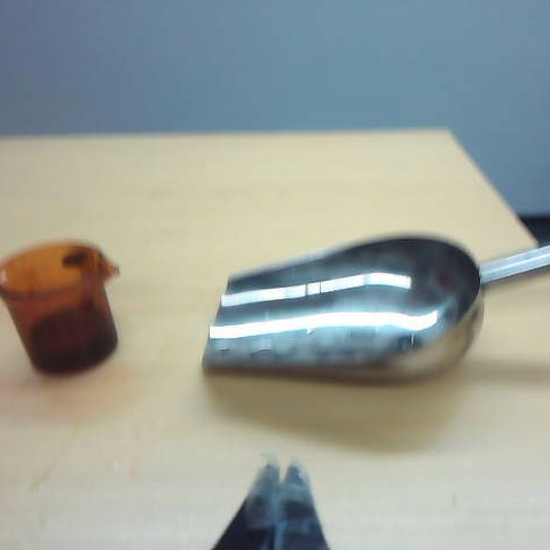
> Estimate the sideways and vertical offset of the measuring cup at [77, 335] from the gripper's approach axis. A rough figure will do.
Go 138 millimetres left and 103 millimetres down.
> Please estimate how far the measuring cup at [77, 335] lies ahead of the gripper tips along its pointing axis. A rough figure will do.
Estimated 169 millimetres.
